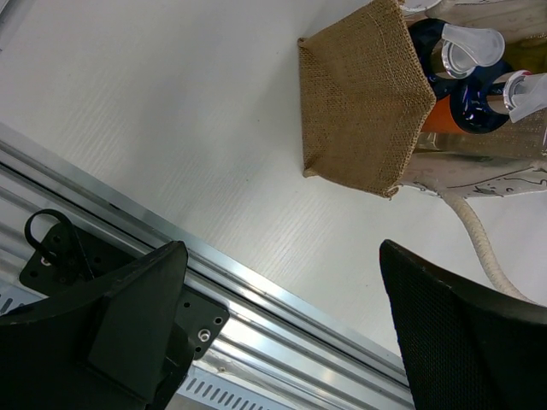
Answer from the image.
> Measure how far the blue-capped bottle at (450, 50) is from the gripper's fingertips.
0.157 metres
